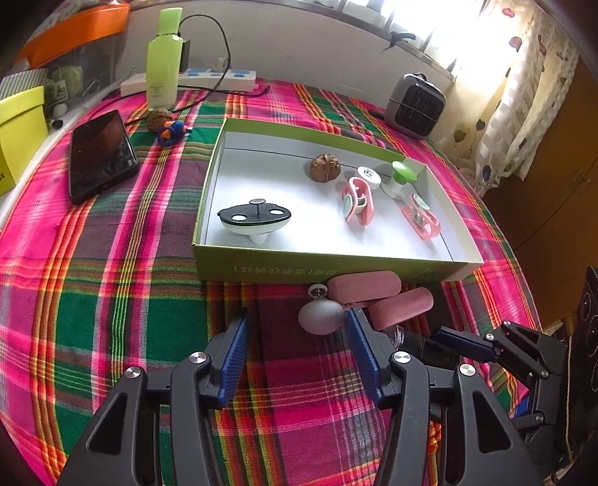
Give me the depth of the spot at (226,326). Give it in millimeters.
120

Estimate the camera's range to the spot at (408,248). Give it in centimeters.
19.6

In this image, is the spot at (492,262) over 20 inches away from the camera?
no

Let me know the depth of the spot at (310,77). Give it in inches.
18.3

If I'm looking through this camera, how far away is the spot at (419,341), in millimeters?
124

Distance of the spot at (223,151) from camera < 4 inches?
no

